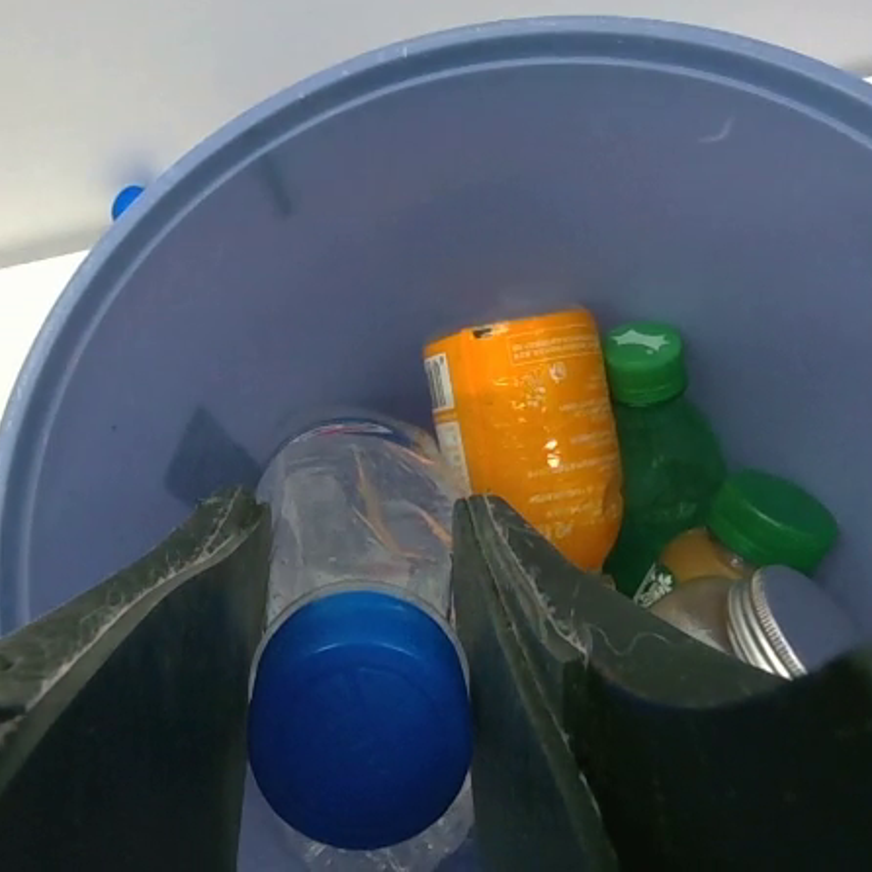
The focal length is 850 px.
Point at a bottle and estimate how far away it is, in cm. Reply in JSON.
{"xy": [667, 440], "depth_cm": 30.0}
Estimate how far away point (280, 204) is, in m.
0.24
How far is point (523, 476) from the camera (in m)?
0.28
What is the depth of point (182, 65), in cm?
45.6
